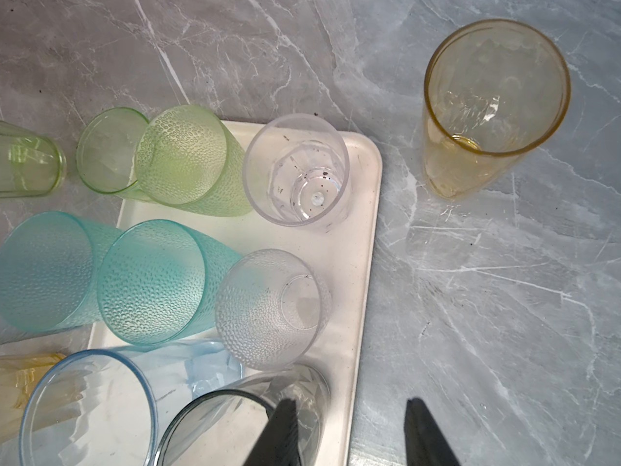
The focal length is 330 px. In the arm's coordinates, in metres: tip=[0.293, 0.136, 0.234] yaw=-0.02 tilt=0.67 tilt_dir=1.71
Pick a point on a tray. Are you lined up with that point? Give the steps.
Tray: pixel (336, 253)
Going straight down, the gripper lands at: (381, 332)
Gap right in the image ≈ -0.043 m
Gap up in the image ≈ 0.070 m
Image right, in the arm's axes = (cos(yaw), sin(yaw)) = (cos(-0.02), sin(-0.02)) = (1.000, -0.020)
Image up, in the arm's axes = (-sin(yaw), cos(yaw)) = (0.020, 1.000)
Move = gap right × image right + gap up × image up = -0.043 × (1.000, -0.020) + 0.070 × (0.020, 1.000) = (-0.042, 0.071) m
Target = tip + move = (0.293, 0.136) + (-0.042, 0.071) = (0.251, 0.207) m
Length of the move = √((-0.042)² + 0.071²) = 0.082 m
Lined up (within 0.02 m)? 0.082 ≥ 0.02, so no
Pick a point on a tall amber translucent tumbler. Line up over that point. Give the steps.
Tall amber translucent tumbler: pixel (524, 74)
Going straight down, the gripper lands at: (381, 332)
Gap right in the image ≈ 0.098 m
Gap up in the image ≈ 0.159 m
Image right, in the arm's axes = (cos(yaw), sin(yaw)) = (cos(-0.02), sin(-0.02)) = (1.000, -0.020)
Image up, in the arm's axes = (-sin(yaw), cos(yaw)) = (0.020, 1.000)
Move = gap right × image right + gap up × image up = 0.098 × (1.000, -0.020) + 0.159 × (0.020, 1.000) = (0.101, 0.157) m
Target = tip + move = (0.293, 0.136) + (0.101, 0.157) = (0.394, 0.293) m
Length of the move = √(0.101² + 0.157²) = 0.187 m
Lined up to begin with (within 0.02 m)? 0.187 ≥ 0.02, so no
